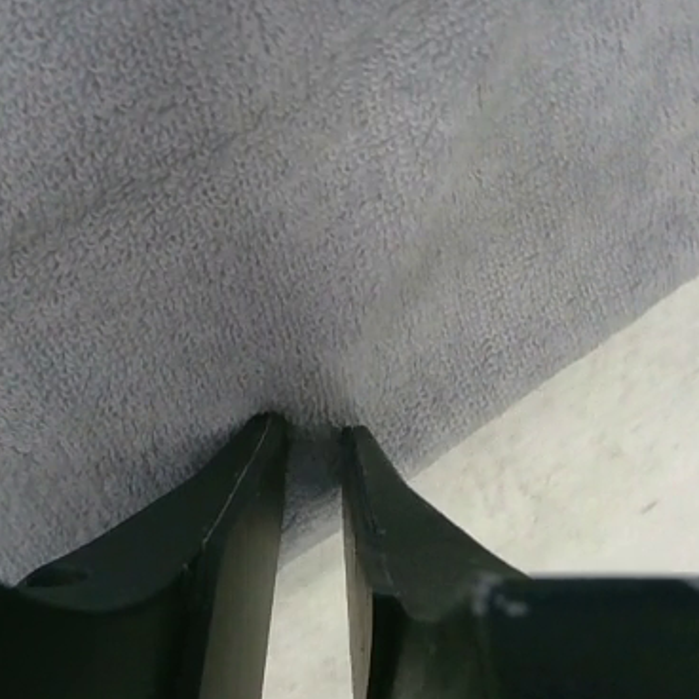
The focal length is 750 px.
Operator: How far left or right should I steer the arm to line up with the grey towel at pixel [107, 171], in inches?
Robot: 1.3 inches left or so.
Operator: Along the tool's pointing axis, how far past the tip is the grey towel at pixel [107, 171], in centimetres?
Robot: Approx. 1.7 centimetres.
